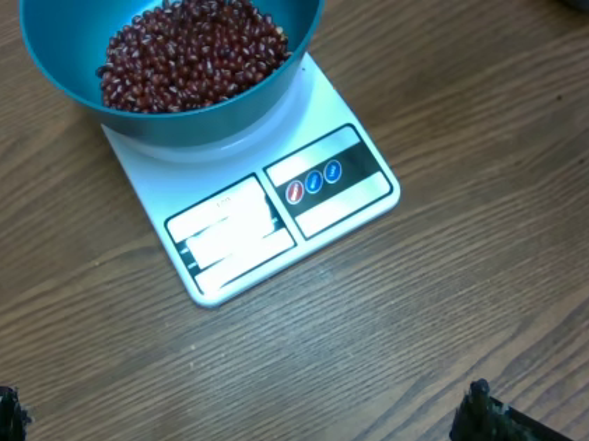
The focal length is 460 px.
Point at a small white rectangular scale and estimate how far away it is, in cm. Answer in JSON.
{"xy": [253, 196], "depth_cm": 29.3}
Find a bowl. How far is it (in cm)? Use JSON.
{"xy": [70, 27], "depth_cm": 28.1}
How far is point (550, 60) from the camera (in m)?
0.332
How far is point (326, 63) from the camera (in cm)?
34.4
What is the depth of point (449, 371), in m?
0.272
